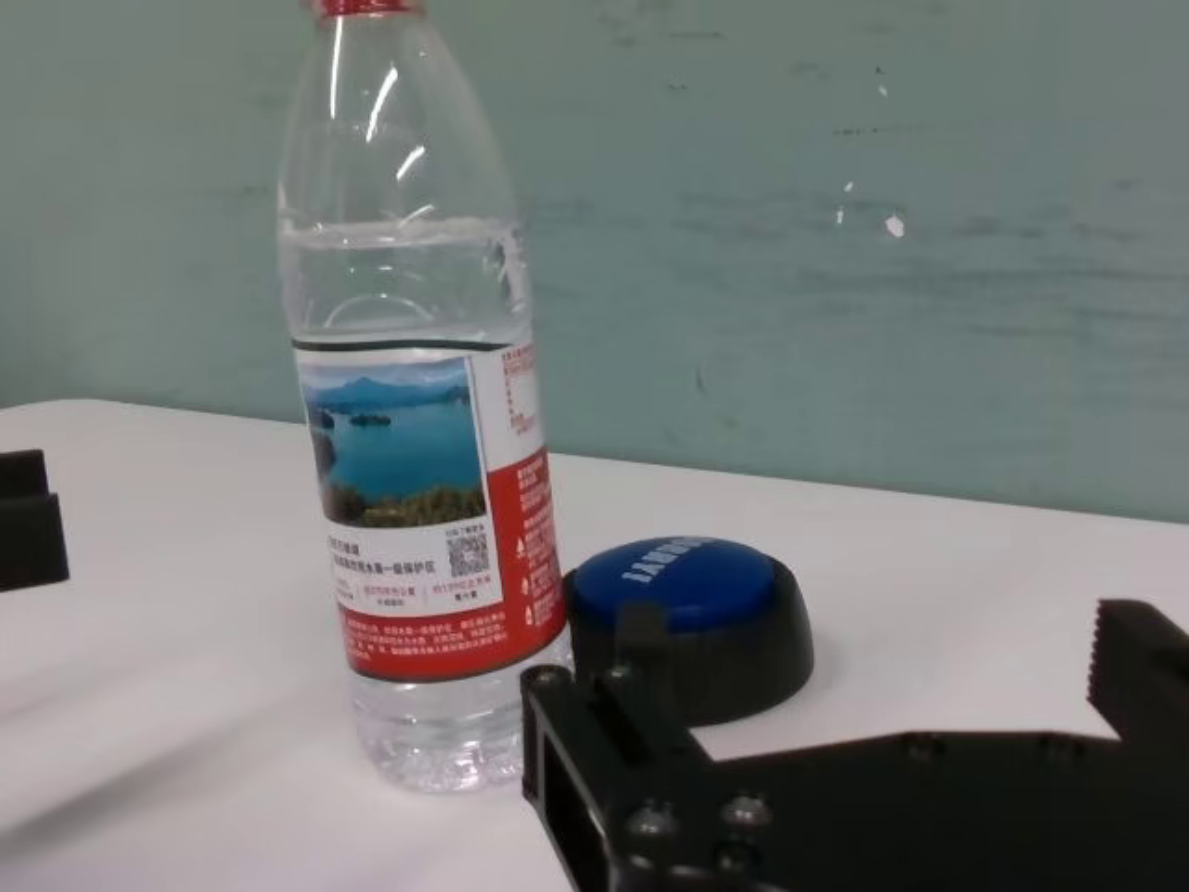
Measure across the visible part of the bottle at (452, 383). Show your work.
True span ≈ 5.8 cm
Endpoints: (308, 409), (533, 370)
Span in pixels = √((533 - 308)² + (409 - 370)²) = 228 px
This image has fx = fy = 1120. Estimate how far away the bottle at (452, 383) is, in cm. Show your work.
Depth = focal length × true span / span in pixels = 1120 × 5.8 / 228 = 28.5 cm
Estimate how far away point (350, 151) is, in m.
0.272
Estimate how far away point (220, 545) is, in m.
0.543
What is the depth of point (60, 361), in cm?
97.8
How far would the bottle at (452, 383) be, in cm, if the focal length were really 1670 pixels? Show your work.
Depth = focal length × true span / span in pixels = 1670 × 5.8 / 228 = 42.5 cm
